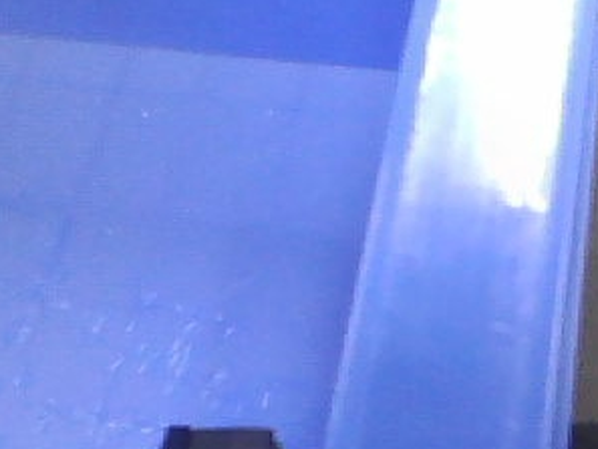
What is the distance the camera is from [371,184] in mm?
302

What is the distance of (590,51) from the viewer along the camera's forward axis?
0.116 m

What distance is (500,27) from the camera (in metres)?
0.116

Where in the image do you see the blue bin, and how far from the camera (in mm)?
[490, 174], 109 mm

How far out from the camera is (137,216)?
303mm

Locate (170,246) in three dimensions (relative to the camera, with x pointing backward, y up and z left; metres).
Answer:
(-0.297, -0.007, 0.037)

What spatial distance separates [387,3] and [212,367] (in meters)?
0.114

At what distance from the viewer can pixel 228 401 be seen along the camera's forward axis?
272mm

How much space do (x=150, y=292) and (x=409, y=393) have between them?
0.648ft

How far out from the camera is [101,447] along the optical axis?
0.897 ft

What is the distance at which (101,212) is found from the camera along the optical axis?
0.306 m

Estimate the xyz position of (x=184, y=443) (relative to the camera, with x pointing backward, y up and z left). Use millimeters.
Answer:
(-105, -23, 12)

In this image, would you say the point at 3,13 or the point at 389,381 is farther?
the point at 3,13

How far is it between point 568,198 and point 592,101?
0.014 m

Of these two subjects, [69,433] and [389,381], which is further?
[69,433]

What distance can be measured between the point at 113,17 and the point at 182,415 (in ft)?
0.419

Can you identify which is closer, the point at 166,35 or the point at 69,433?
the point at 69,433

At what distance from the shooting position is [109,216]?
30.4 centimetres
